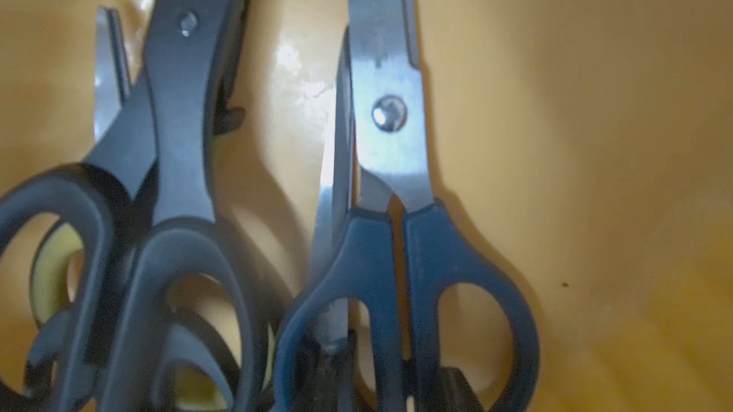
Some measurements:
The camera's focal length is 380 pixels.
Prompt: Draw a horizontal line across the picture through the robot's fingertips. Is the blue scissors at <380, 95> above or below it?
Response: above

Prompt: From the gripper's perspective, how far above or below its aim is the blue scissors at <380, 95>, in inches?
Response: 2.3 inches up

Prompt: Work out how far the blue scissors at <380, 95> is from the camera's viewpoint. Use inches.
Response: about 3.7 inches

